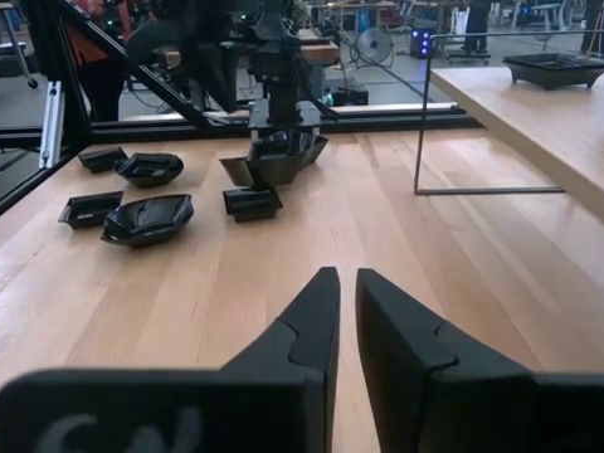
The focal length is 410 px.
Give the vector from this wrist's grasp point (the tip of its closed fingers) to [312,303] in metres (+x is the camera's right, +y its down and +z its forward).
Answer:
(-0.010, -0.003, -0.026)

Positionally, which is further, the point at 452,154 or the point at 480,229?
the point at 452,154

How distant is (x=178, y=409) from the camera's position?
35mm

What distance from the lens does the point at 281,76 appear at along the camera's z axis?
0.54 m

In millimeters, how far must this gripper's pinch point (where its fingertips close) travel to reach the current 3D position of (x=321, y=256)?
289

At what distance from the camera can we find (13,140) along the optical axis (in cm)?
69.2

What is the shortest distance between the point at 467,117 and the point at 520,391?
30.67 inches

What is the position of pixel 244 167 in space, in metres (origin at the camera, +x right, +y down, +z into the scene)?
(-0.071, -0.073, 0.512)

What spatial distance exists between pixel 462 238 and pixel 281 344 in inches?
15.36

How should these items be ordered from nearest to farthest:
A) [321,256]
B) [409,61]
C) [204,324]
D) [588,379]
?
[588,379], [204,324], [321,256], [409,61]

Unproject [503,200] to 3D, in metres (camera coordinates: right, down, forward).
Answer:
(0.243, -0.031, 0.488)

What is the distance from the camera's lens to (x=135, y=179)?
0.56 metres

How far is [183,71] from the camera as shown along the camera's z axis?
47.1 cm

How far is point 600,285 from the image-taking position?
345 millimetres

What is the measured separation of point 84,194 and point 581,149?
0.55 m

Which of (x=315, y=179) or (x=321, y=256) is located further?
(x=315, y=179)

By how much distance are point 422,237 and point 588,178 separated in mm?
236

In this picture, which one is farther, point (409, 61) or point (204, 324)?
point (409, 61)

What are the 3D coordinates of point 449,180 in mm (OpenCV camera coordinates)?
(196, -61, 540)

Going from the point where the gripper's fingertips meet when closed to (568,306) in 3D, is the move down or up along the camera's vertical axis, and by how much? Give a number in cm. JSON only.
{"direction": "down", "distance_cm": 4.6}

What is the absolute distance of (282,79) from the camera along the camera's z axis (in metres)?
0.54

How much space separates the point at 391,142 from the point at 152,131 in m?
0.42

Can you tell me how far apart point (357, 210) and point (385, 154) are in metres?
0.19

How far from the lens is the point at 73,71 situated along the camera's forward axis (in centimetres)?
68.5

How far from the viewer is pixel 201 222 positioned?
1.531ft

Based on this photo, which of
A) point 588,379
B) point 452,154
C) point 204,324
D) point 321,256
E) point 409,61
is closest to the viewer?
point 588,379

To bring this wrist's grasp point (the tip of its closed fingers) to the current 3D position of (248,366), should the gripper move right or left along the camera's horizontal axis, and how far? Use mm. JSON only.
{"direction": "left", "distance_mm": 20}
